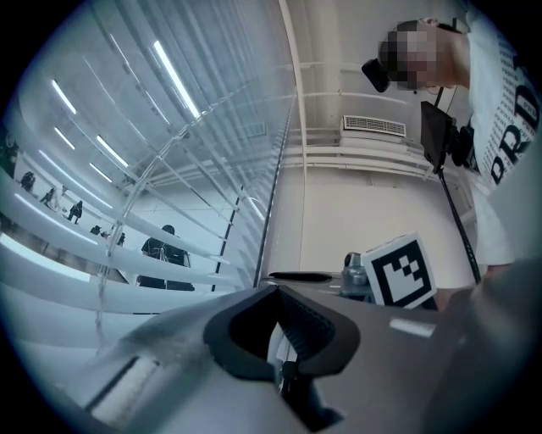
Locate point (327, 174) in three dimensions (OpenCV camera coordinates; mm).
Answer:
(938, -761, 2042)

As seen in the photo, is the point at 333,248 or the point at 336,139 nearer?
the point at 333,248

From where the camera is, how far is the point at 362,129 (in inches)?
49.77

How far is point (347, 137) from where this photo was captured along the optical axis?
145.3 cm

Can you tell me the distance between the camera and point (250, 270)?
0.549 feet

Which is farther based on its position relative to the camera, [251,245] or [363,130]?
[363,130]

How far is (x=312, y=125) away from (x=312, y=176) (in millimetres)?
925

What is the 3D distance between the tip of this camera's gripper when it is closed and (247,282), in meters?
0.073

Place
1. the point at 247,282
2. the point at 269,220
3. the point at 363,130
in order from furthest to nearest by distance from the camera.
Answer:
the point at 363,130
the point at 269,220
the point at 247,282

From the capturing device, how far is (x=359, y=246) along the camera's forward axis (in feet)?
4.581

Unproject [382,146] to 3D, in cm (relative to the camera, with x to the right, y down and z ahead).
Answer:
(154.5, -101.9, 133.1)

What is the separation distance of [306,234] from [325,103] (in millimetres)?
2006

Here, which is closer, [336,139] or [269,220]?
[269,220]

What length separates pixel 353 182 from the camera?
187.2cm

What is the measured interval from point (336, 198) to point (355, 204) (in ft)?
0.947

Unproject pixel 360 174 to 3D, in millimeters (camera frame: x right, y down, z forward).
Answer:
(1547, -781, 1939)

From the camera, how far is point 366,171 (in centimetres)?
195.2

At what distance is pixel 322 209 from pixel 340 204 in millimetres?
299

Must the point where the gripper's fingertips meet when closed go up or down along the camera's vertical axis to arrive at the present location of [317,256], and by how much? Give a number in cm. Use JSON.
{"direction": "down", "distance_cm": 39.9}

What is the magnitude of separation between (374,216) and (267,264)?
1.981 metres

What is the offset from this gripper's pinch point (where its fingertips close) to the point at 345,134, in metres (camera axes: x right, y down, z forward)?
(0.994, -1.206, 1.318)

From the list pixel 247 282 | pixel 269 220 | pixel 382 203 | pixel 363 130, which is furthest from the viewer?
pixel 382 203

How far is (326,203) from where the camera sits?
1755 millimetres

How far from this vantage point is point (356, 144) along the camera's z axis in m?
1.442

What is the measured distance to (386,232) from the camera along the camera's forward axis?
1.394 m

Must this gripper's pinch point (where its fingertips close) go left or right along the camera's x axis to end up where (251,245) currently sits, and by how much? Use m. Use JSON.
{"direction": "left", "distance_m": 0.040}

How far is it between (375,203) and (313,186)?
0.999m
